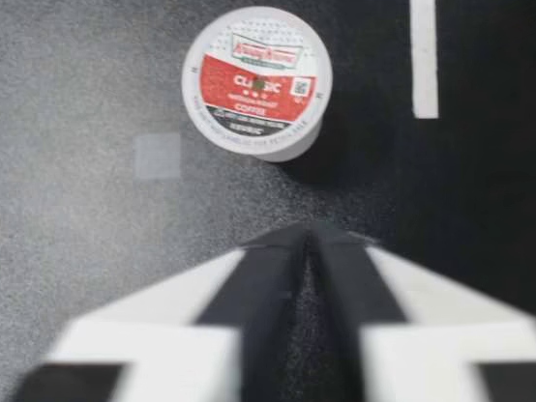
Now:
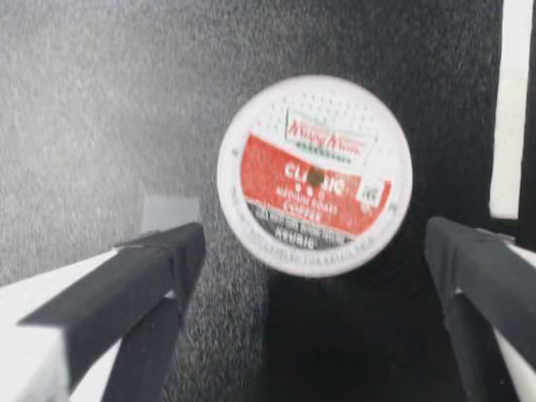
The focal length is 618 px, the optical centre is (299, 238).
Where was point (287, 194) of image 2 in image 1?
[238, 97]
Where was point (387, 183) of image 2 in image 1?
[313, 78]
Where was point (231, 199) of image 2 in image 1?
[194, 105]
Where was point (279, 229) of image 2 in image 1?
[233, 123]
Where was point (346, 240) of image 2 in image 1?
[285, 125]
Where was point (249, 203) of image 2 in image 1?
[208, 106]
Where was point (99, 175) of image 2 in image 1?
[99, 124]
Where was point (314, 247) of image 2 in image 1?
[262, 133]
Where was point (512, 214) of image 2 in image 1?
[433, 114]
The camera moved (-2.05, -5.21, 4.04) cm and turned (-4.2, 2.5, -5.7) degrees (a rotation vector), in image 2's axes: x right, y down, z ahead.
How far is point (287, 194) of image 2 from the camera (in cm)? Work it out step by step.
Match in image 1: (238, 97)
Lens distortion: small
With the camera's turn undone = (238, 97) rotated by (4.2, -2.5, 5.7) degrees = (226, 41)
Disparity in y = 41 - 194 = -153 px
Pixels from centre = 41 - 238 = -197 px
Depth = (focal length * move down - pixels from centre * move ahead) / disparity = (618 * (-5.21) - (-197) * 4.04) / (-153) = (-3219.78 - (-795.88)) / (-153) = -2423.9 / (-153) = 15.8 cm
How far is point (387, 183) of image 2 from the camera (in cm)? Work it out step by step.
Match in image 1: (313, 78)
Lens distortion: small
With the camera's turn undone = (313, 78) rotated by (4.2, -2.5, 5.7) degrees = (305, 30)
Disparity in y = 30 - 183 = -153 px
Pixels from centre = 30 - 238 = -208 px
Depth = (focal length * move down - pixels from centre * move ahead) / disparity = (618 * (-5.21) - (-208) * 4.04) / (-153) = (-3219.78 - (-840.32)) / (-153) = -2379.46 / (-153) = 15.6 cm
